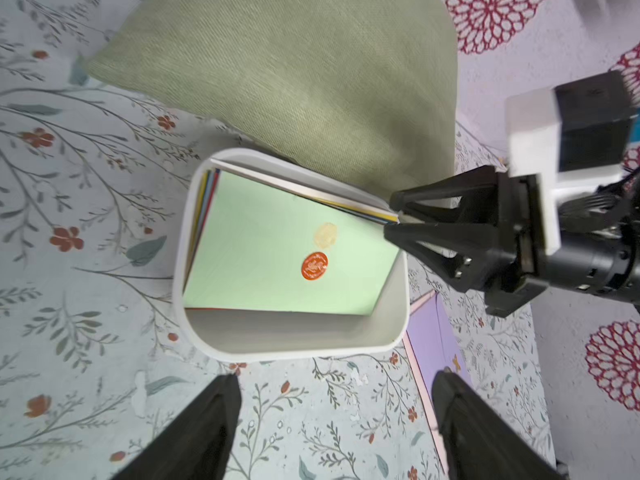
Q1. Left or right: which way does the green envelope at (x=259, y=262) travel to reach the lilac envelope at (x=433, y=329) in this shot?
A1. right

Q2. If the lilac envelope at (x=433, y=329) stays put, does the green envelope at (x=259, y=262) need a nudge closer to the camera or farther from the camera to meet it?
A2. farther

